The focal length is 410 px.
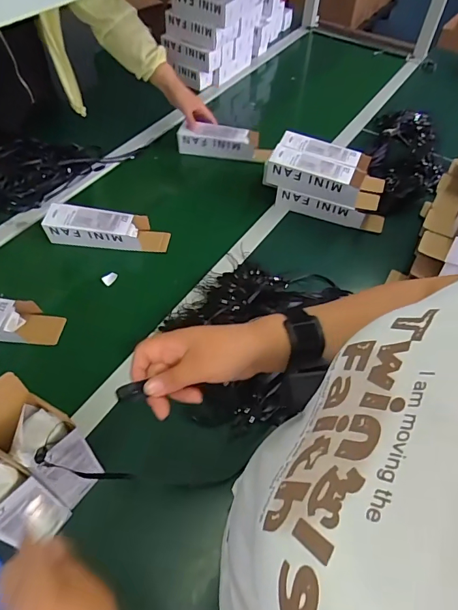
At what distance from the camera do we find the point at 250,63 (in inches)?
54.90

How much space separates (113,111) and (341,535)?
1186mm

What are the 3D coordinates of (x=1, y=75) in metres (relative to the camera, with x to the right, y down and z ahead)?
(-0.521, -0.525, 0.937)

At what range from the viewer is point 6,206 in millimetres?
928

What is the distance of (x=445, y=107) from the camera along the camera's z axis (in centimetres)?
135.9

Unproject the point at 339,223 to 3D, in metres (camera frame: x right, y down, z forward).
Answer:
(0.251, -0.186, 0.928)

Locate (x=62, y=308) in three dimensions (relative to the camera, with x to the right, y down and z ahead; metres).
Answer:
(-0.311, 0.007, 0.766)

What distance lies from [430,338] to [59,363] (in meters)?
0.66

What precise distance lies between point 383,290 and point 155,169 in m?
0.90

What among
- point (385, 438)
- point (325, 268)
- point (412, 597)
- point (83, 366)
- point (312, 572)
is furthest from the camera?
point (325, 268)

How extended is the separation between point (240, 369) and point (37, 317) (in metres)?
0.52

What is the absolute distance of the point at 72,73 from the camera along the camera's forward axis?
3.372ft

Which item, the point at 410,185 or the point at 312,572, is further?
the point at 410,185

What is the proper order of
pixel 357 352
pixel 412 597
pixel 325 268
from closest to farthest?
pixel 412 597, pixel 357 352, pixel 325 268

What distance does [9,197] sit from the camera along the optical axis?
0.94m

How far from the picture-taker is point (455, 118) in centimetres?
136.6

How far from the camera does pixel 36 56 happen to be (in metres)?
0.95

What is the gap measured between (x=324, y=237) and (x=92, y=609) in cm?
79.5

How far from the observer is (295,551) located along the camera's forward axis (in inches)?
7.88

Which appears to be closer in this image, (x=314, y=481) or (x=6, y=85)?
(x=314, y=481)

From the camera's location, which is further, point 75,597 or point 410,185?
point 410,185

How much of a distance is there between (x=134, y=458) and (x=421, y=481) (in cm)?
46.7

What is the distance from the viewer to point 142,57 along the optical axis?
1.03m
